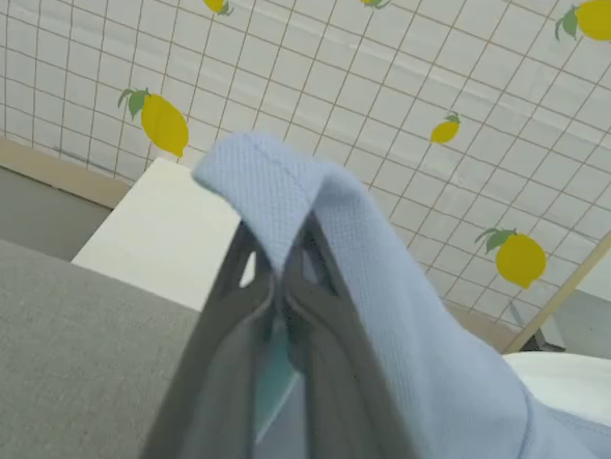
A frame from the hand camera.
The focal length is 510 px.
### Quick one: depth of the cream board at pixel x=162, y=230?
69.8 centimeters

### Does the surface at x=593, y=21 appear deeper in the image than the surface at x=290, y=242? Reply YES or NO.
YES

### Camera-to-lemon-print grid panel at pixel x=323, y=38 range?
67.1 centimeters

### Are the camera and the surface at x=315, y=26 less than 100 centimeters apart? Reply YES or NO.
YES

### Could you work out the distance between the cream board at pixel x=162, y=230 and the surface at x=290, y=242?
63.9 centimeters

